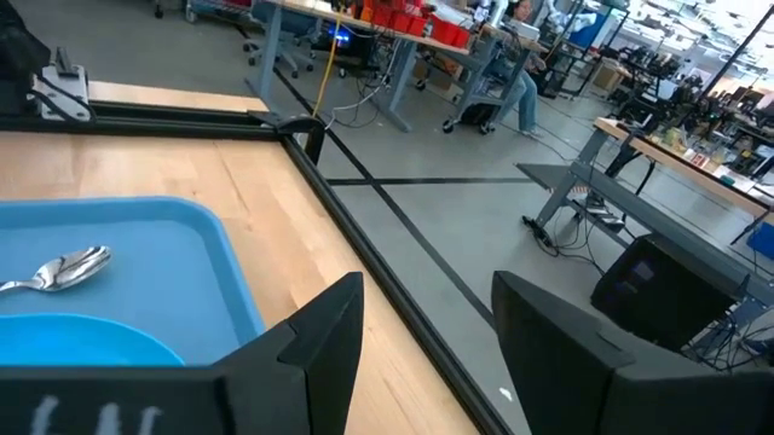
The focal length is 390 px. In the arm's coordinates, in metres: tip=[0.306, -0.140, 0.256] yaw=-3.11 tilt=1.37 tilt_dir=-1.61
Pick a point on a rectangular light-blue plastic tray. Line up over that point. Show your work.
Rectangular light-blue plastic tray: at (171, 289)
Spot straight below the gripper: below the picture
Offset right in the picture: about -0.155 m
Offset up in the picture: about 0.205 m
Picture right, in the arm's axes = (cos(yaw), sin(yaw)) = (cos(-3.11), sin(-3.11)) = (-1.000, -0.032)
Picture up, in the arm's axes = (-sin(yaw), cos(yaw)) = (0.032, -1.000)
Move = offset right * picture right + offset up * picture up = -0.155 * (-1.000, -0.032) + 0.205 * (0.032, -1.000) = (0.162, -0.200) m
New position = tip + move = (0.306, -0.140) + (0.162, -0.200) = (0.468, -0.340) m
Length of the move = sqrt(0.162^2 + (-0.200)^2) = 0.257 m
Lined up before moving (within 0.02 m)? 0.257 >= 0.02, so no
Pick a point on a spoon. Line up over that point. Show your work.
Spoon: at (65, 271)
Spot straight below the gripper: below the picture
Offset right in the picture: about -0.240 m
Offset up in the picture: about 0.188 m
Picture right, in the arm's axes = (cos(yaw), sin(yaw)) = (cos(-3.11), sin(-3.11)) = (-1.000, -0.032)
Picture up, in the arm's axes = (-sin(yaw), cos(yaw)) = (0.032, -1.000)
Move = offset right * picture right + offset up * picture up = -0.240 * (-1.000, -0.032) + 0.188 * (0.032, -1.000) = (0.246, -0.180) m
New position = tip + move = (0.306, -0.140) + (0.246, -0.180) = (0.552, -0.320) m
Length of the move = sqrt(0.246^2 + (-0.180)^2) = 0.305 m
Lined up before moving (within 0.02 m)? 0.305 >= 0.02, so no
